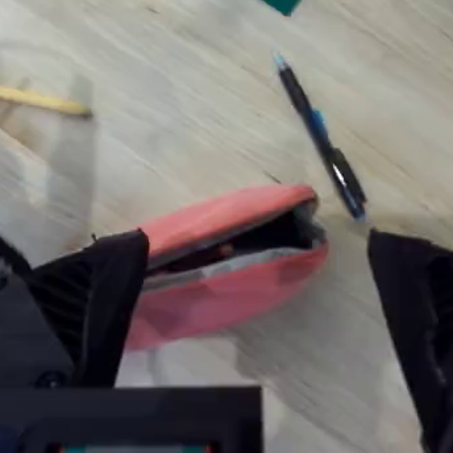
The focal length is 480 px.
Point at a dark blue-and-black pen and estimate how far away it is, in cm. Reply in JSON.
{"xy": [318, 134], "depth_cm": 36.8}
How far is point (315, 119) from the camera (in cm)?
36.8
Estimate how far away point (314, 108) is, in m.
0.375
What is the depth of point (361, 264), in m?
0.368
